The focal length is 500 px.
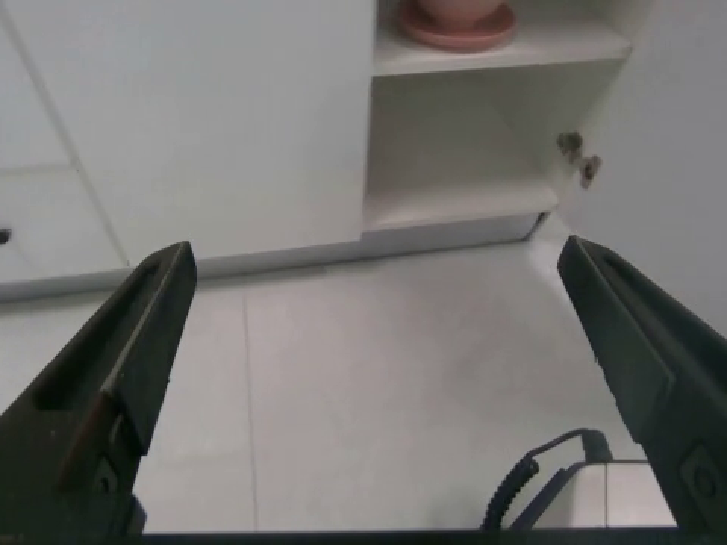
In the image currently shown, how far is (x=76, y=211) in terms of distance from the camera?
704 mm

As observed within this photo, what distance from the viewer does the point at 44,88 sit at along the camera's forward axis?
0.565 metres

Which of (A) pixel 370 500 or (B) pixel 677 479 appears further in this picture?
(A) pixel 370 500

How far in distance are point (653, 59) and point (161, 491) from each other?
0.913 meters

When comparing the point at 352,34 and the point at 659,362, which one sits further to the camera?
the point at 352,34

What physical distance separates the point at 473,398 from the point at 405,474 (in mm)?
172

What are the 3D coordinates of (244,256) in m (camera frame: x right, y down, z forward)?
(-0.220, -0.029, 0.921)

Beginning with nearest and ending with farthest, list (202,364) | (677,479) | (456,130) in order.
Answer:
1. (677,479)
2. (202,364)
3. (456,130)

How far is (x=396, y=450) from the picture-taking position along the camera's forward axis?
0.752 meters

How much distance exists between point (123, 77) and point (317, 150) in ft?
0.871

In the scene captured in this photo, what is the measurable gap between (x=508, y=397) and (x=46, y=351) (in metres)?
0.781

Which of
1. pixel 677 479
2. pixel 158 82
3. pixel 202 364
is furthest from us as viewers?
pixel 202 364

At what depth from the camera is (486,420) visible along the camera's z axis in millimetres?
794

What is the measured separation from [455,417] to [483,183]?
44.6cm

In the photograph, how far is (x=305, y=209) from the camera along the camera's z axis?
0.800 meters

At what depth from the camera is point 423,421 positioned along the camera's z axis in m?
0.786

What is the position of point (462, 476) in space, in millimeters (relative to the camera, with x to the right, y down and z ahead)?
(146, 300, 733)

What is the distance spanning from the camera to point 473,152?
3.386ft

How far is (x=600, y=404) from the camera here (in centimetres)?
82.4

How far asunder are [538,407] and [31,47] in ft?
2.788

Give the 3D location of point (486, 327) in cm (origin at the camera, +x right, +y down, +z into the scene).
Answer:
(22.4, 10.1, 91.2)

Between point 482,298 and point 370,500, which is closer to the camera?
point 370,500

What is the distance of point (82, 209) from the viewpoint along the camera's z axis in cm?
70.6
